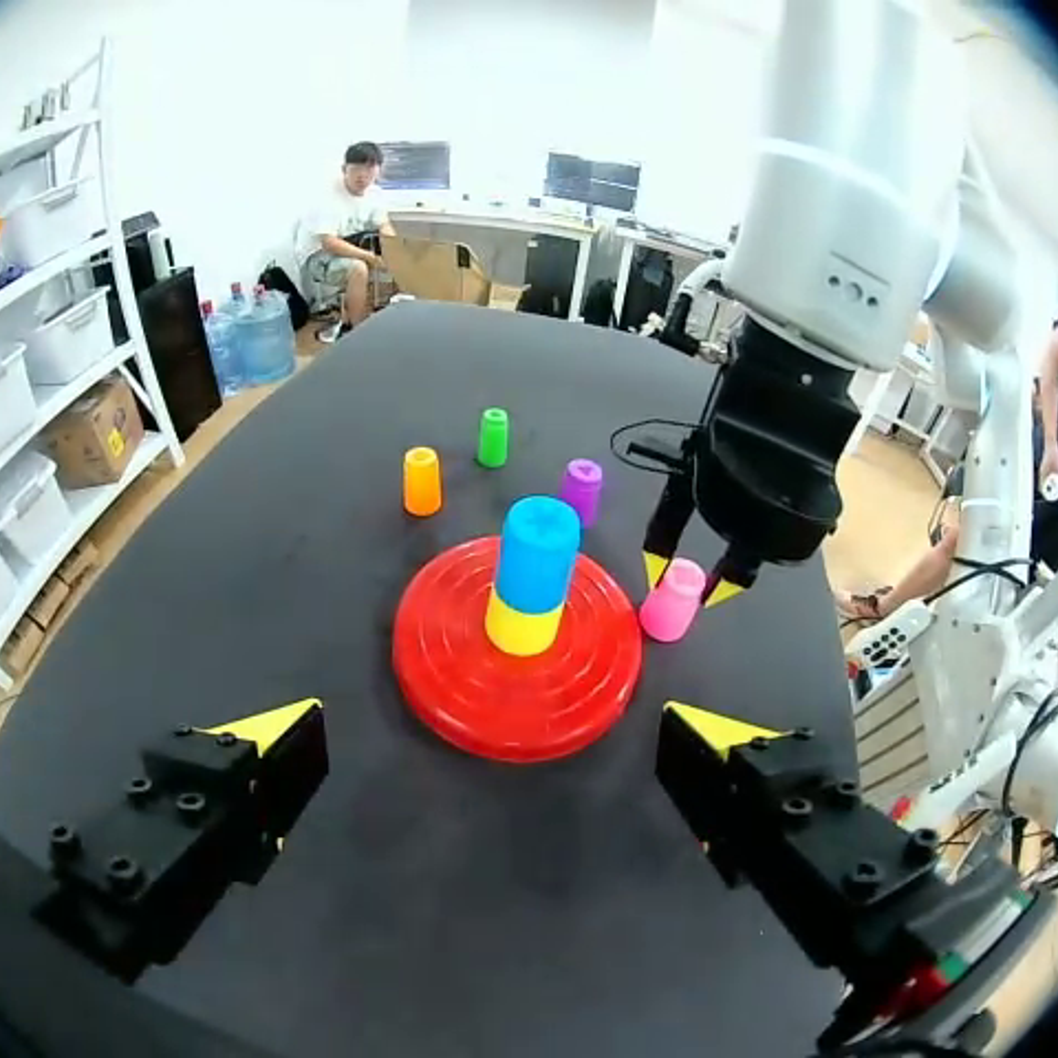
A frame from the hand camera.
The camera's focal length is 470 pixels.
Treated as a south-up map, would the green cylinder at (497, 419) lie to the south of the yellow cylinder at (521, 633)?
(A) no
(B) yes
(B)
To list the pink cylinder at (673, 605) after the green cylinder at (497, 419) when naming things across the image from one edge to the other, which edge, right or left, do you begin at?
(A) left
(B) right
(A)
